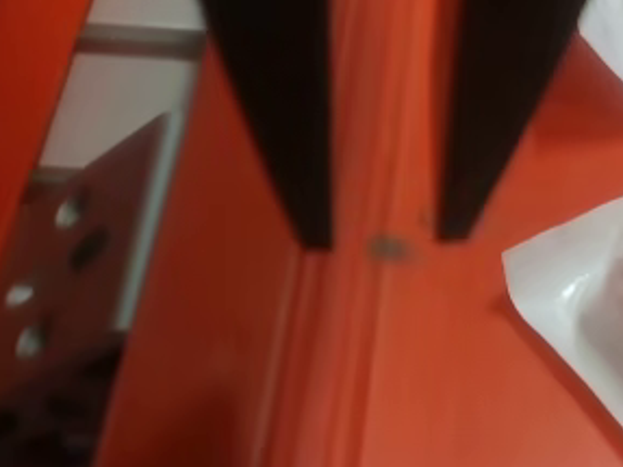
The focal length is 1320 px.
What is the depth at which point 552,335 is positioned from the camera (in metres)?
0.214

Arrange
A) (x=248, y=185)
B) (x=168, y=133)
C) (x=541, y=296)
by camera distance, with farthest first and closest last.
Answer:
(x=541, y=296) → (x=168, y=133) → (x=248, y=185)

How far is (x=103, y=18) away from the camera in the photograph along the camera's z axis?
0.267 m

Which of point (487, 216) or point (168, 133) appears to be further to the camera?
point (487, 216)

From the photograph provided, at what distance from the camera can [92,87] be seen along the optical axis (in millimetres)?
255

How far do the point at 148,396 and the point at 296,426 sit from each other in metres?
0.016

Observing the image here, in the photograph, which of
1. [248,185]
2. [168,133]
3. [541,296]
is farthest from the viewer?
[541,296]

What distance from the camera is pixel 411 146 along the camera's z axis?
0.242 metres

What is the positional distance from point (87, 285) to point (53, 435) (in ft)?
0.078

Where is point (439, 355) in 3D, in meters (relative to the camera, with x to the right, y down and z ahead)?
(0.021, 0.020, 0.214)

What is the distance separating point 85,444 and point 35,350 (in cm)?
1.6

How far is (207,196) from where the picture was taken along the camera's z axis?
0.449 ft

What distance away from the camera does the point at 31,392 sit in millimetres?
186

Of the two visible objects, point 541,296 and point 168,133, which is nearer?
point 168,133

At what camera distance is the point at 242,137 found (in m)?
0.142

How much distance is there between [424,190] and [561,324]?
0.122 feet

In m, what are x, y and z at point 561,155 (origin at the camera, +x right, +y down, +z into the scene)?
(0.046, -0.014, 0.241)

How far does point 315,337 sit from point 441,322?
8.4 cm

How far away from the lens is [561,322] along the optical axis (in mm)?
215

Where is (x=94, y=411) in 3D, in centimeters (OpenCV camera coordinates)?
(-3.0, 2.5, 18.6)

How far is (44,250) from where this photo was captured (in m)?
0.204

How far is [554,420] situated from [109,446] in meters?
0.105
